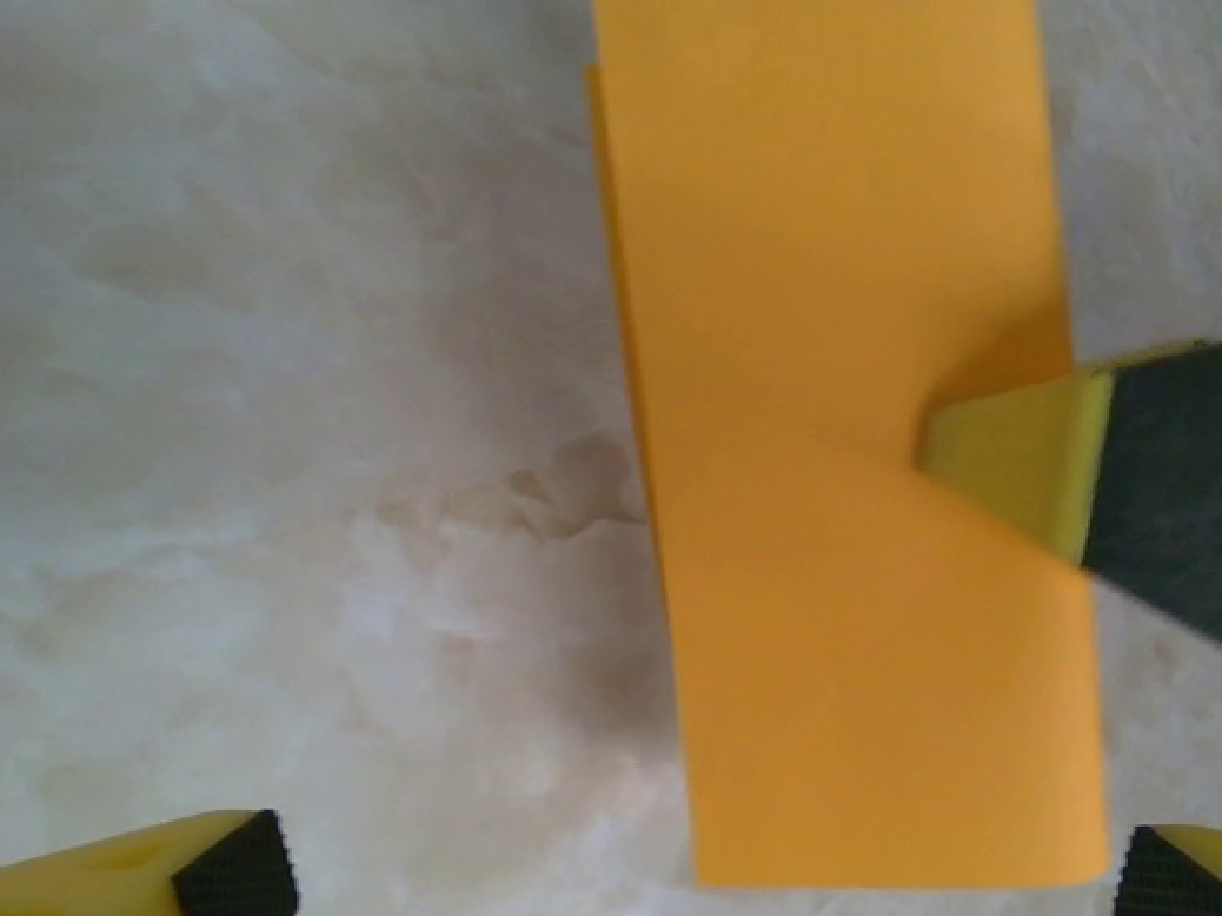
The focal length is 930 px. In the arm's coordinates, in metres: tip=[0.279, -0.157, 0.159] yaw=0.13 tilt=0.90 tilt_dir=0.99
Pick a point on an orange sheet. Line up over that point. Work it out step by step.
Orange sheet: pixel (825, 151)
Spot straight below the gripper: (288, 767)
Offset right in the image ≈ 0.062 m
Offset up in the image ≈ 0.123 m
Image right, in the arm's axes = (cos(yaw), sin(yaw)) = (cos(0.13), sin(0.13)) = (0.992, 0.130)
Image up, in the arm's axes = (-sin(yaw), cos(yaw)) = (-0.130, 0.992)
Move = offset right × image right + offset up × image up = 0.062 × (0.992, 0.130) + 0.123 × (-0.130, 0.992) = (0.046, 0.130) m
New position = tip + move = (0.279, -0.157) + (0.046, 0.130) = (0.325, -0.027) m
Distance to move = √(0.046² + 0.130²) = 0.138 m
Lined up to begin with (within 0.02 m)? 0.138 ≥ 0.02, so no
